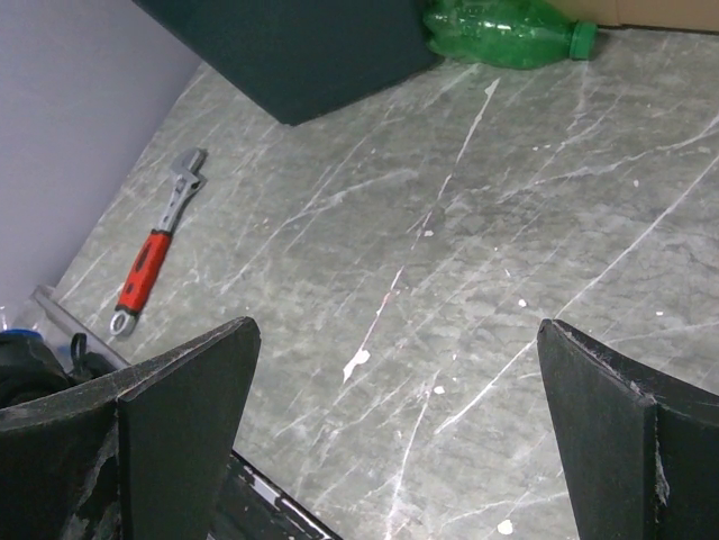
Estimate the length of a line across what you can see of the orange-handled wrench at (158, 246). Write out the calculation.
True size ≈ 24.9 cm
Edges: (123, 335), (197, 149)
Size in pixels = √((197 − 123)² + (335 − 149)²) = 200 px
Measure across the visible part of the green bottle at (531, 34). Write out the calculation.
True size ≈ 15.2 cm
Edges: (433, 34), (594, 34)
Size in pixels = 594 − 433 = 161 px
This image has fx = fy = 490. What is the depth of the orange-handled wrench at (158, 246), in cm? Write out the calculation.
Depth = focal length × true size ÷ size in pixels = 490 × 24.9 ÷ 200 = 61.0 cm
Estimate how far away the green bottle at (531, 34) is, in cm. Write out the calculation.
Depth = focal length × true size ÷ size in pixels = 490 × 15.2 ÷ 161 = 46.3 cm
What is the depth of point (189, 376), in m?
0.106
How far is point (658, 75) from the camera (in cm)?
41.3
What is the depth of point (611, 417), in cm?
9.3
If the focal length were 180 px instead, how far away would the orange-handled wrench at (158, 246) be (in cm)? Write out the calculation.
Depth = focal length × true size ÷ size in pixels = 180 × 24.9 ÷ 200 = 22.4 cm
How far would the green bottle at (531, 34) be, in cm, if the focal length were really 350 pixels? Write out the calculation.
Depth = focal length × true size ÷ size in pixels = 350 × 15.2 ÷ 161 = 33.0 cm
